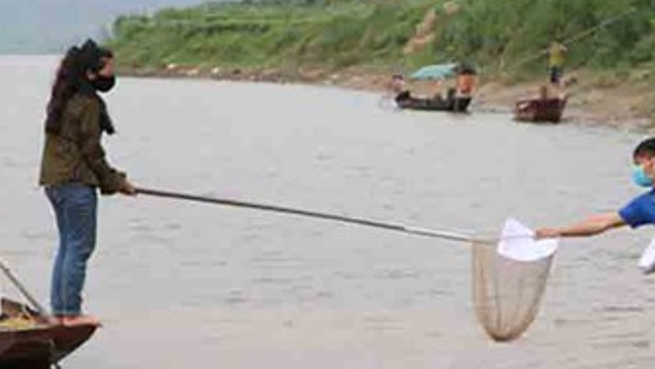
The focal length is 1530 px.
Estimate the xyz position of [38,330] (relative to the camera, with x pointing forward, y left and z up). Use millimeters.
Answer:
(9228, 1750, -884)

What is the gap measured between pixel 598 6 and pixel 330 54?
22.3m

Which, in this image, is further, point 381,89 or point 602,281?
point 381,89

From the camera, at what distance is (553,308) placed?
1171 centimetres

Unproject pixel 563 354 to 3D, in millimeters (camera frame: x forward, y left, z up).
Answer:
(9913, -1519, -1094)

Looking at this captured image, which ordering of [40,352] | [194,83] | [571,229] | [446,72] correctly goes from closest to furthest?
[571,229] < [40,352] < [446,72] < [194,83]

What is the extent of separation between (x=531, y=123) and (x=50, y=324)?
2333 centimetres

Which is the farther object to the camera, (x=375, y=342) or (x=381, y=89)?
(x=381, y=89)

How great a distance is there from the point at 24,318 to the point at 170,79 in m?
60.2

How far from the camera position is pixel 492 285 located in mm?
8933

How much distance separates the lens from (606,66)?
3734 centimetres

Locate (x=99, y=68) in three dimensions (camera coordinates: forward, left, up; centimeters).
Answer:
(933, 139, 71)

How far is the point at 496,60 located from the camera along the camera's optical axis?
44.2 metres

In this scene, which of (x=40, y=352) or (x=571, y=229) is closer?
(x=571, y=229)

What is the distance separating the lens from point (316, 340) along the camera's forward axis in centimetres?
1105

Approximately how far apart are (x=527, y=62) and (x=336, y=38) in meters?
20.7

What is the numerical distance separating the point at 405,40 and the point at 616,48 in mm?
18825

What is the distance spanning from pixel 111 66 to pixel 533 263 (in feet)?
9.24

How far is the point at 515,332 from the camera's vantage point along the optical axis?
9031 millimetres

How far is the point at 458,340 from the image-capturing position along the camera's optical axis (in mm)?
10724

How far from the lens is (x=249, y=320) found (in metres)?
12.0

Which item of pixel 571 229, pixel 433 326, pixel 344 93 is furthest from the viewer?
pixel 344 93

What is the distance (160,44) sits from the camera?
79.4m
